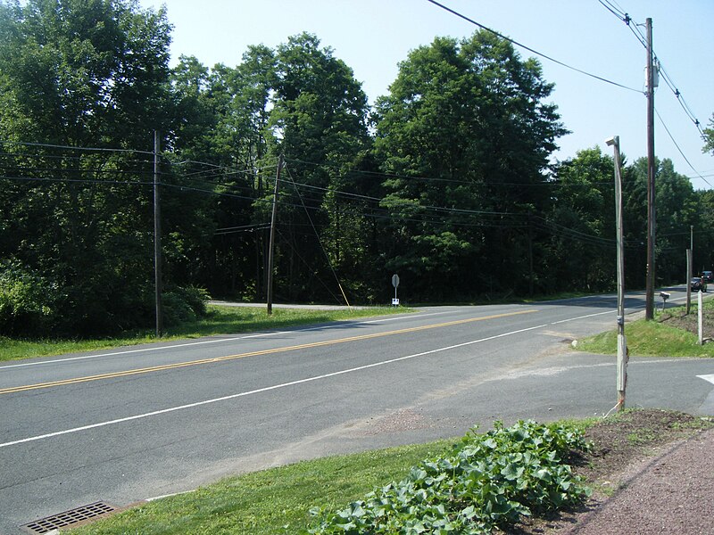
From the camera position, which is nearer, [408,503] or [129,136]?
[408,503]

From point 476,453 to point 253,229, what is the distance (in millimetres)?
54051

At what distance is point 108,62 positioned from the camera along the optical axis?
90.4 ft

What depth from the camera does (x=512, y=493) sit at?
4258mm

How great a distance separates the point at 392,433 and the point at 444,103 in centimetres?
4299

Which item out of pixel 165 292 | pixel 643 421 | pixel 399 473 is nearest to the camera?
pixel 399 473

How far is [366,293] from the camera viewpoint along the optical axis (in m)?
52.7

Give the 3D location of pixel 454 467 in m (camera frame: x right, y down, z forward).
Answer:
(0.74, 1.52, 4.52)

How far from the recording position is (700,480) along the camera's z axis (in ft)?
15.8

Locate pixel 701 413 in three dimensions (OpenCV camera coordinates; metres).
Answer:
(5.06, 2.14, 8.73)

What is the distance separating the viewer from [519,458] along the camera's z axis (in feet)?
15.2

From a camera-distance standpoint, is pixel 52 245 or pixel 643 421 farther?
pixel 52 245

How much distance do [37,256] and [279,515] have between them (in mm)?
26274

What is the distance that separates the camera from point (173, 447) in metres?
7.98

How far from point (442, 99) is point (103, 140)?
28.2m

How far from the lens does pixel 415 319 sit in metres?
27.9

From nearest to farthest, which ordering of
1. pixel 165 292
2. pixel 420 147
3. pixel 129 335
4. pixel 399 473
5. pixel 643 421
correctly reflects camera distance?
pixel 399 473, pixel 643 421, pixel 129 335, pixel 165 292, pixel 420 147

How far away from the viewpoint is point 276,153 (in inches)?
1991

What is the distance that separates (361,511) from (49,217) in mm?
27349

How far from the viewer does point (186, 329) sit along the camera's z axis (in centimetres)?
2561

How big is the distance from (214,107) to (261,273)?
16.5 m

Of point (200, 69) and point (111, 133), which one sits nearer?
point (111, 133)

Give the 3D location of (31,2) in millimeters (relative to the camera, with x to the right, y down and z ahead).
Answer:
(-15142, -12359, 27672)
